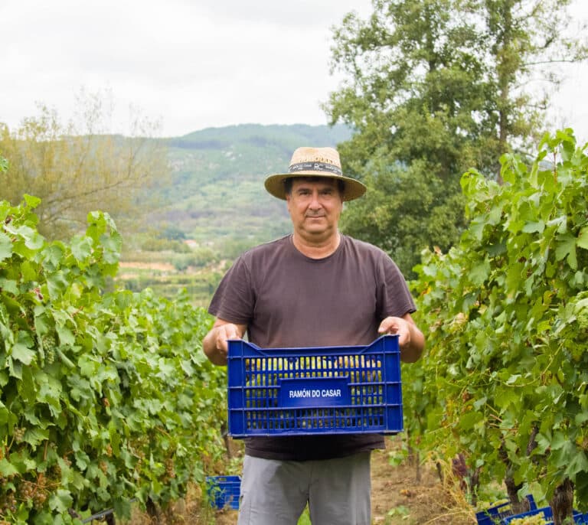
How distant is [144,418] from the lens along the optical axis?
17.5 ft

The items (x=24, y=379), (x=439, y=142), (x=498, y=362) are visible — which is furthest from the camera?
(x=439, y=142)

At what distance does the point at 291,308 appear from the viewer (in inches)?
136

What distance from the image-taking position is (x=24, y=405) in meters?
3.52

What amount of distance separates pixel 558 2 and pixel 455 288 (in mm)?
30334

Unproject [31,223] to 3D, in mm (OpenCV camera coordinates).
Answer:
(-1036, -153, 3490)

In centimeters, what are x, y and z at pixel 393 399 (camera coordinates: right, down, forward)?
(35, 48, 307)

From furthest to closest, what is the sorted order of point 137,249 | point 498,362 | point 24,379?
point 137,249 > point 498,362 > point 24,379

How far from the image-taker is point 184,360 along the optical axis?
24.5ft

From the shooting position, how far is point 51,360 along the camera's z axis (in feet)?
11.8

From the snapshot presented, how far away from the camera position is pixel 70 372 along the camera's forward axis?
3924mm

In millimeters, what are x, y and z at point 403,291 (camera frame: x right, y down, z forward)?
(440, 118, 3537)

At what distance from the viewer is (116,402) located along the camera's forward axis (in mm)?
4574

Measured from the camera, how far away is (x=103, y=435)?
14.0 feet

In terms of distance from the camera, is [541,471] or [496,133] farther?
[496,133]

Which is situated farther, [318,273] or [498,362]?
[498,362]

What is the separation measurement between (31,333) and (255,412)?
3.20ft

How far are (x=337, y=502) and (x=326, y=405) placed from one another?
1.72ft

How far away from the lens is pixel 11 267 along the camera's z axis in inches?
128

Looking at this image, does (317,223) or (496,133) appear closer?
(317,223)

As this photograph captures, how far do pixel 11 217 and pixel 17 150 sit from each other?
3481 centimetres

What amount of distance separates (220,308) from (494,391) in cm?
142

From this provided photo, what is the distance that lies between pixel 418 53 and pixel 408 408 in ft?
85.3
